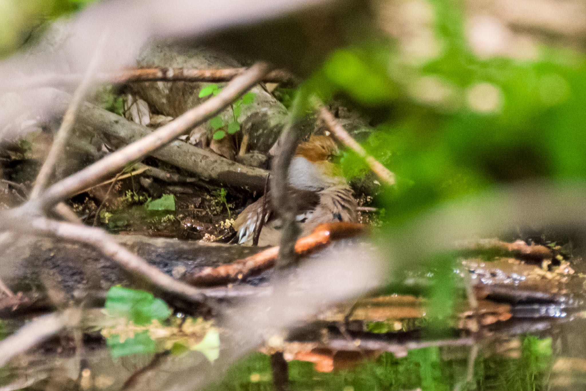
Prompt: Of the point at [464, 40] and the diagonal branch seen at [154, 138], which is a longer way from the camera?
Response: diagonal branch seen at [154, 138]

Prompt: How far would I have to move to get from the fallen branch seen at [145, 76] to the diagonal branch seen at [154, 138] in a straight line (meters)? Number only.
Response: 0.102

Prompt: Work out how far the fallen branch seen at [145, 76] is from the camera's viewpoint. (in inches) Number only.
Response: 16.9

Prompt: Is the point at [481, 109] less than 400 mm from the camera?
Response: yes

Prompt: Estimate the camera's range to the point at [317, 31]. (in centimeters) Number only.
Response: 26.4

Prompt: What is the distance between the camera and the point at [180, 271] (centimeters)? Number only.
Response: 41.5

